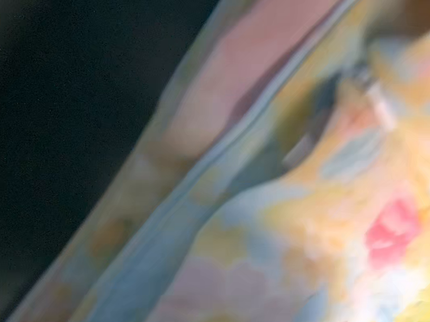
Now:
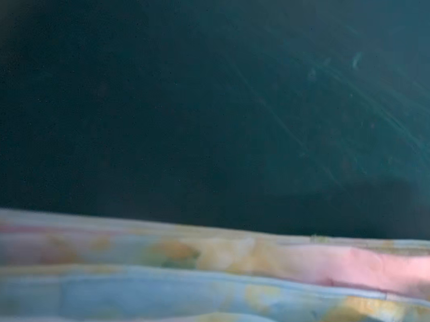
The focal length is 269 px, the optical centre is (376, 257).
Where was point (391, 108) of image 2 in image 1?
hidden
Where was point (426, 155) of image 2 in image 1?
hidden
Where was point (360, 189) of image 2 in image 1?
hidden
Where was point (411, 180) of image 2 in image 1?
hidden
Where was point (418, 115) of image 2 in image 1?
hidden
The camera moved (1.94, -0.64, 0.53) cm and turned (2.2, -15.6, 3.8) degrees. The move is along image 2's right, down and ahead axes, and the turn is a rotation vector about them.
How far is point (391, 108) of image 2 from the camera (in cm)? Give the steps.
Same point in image 1: hidden, so can't triangulate
Depth by eye ≈ 10.7 cm
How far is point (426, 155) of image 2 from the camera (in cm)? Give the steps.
Same point in image 1: hidden, so can't triangulate
Depth by eye ≈ 12.0 cm
